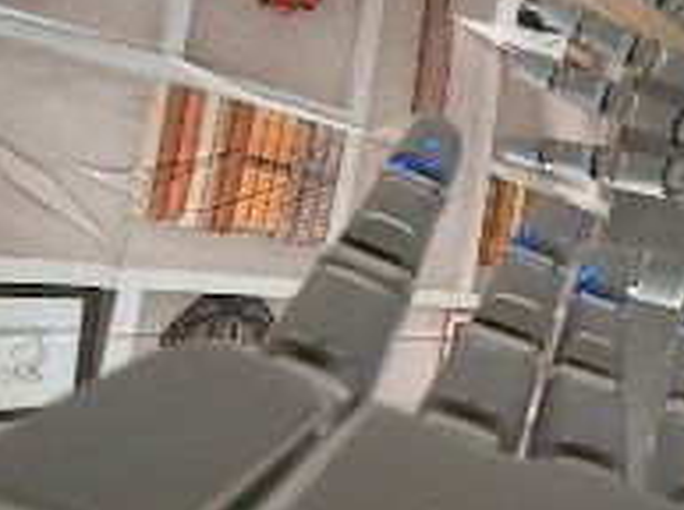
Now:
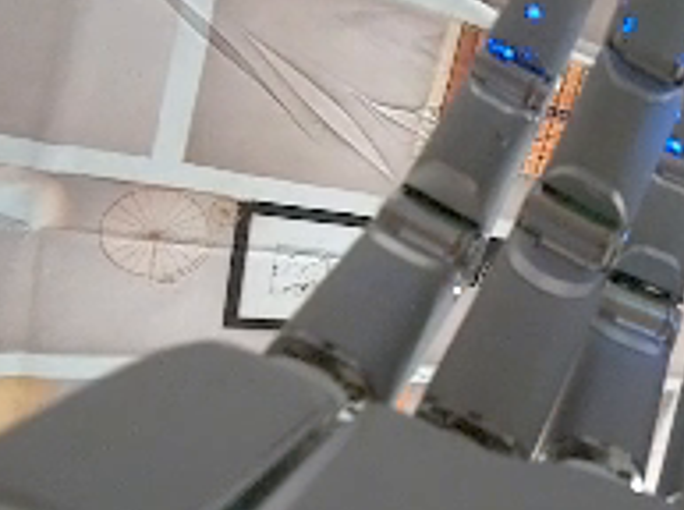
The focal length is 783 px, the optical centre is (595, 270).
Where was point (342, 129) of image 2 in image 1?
[46, 196]
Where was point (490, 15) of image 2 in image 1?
[202, 75]
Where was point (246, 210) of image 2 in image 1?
out of view
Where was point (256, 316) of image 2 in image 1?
out of view
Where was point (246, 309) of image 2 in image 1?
out of view
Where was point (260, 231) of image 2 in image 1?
out of view
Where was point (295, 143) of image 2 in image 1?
out of view
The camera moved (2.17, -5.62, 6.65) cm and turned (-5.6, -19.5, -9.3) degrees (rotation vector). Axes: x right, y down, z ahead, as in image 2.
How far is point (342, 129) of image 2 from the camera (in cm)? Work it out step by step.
In image 1: (46, 196)
Lens distortion: small, but non-square pixels can throw off triangulation
Depth ≈ 56.2 cm
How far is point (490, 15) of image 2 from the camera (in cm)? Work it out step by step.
In image 1: (202, 75)
Lens distortion: small, but non-square pixels can throw off triangulation
Depth ≈ 59.0 cm
